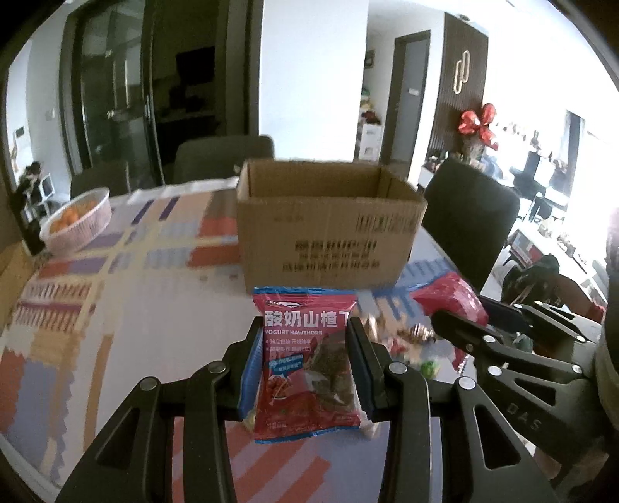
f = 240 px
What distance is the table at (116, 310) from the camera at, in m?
0.289 metres
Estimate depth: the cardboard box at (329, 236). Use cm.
28.2 centimetres
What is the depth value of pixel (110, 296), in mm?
306 millimetres
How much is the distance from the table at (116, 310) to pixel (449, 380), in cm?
50.2 centimetres
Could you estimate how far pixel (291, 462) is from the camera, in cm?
17.4 centimetres
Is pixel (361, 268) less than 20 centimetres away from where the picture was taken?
nope
